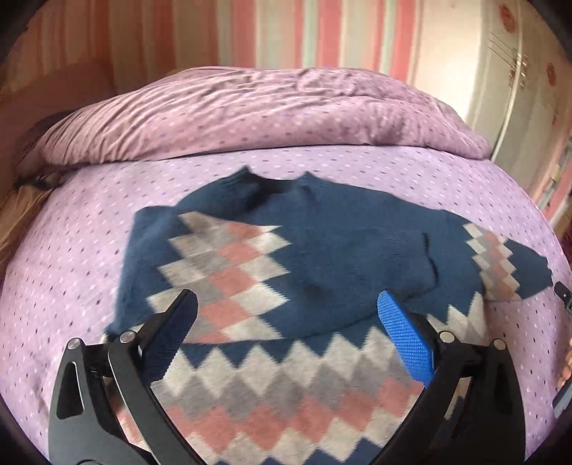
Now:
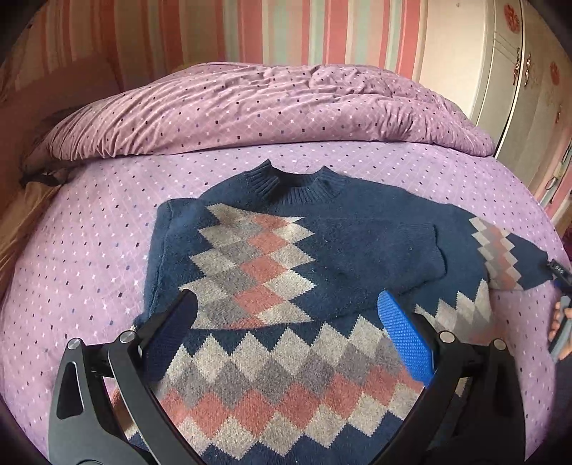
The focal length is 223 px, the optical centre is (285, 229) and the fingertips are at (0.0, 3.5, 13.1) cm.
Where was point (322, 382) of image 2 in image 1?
[291, 404]
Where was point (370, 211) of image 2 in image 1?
[354, 219]
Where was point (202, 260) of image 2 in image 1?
[172, 270]
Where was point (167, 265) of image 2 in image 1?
[137, 275]
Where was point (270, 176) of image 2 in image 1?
[249, 182]
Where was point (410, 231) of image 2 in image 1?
[398, 240]
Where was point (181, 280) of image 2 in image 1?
[151, 290]
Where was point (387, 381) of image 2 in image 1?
[364, 405]
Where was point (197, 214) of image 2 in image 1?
[170, 222]
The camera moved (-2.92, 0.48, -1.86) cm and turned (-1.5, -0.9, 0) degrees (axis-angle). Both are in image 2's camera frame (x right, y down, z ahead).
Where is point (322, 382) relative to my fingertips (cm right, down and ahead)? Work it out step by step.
In image 1: (291, 404)
Lens distortion: too large to triangulate
Estimated depth: about 18.2 cm
Right of the camera: about 3.6 cm
Down from the camera: about 15.3 cm
From the fingertips = (right, down, depth) - fingertips = (3.6, 15.3, 18.2) - (0.0, 3.5, 13.1) = (3.6, 11.8, 5.1) cm
Between the fingers? no
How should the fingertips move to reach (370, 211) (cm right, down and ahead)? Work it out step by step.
In image 1: (354, 219)
Lens distortion: too large to triangulate
Estimated depth: about 34.7 cm
Right of the camera: about 13.8 cm
Down from the camera: about -3.0 cm
From the fingertips = (right, down, depth) - fingertips = (13.8, -3.0, 34.7) - (0.0, 3.5, 13.1) = (13.8, -6.5, 21.6) cm
Between the fingers? no
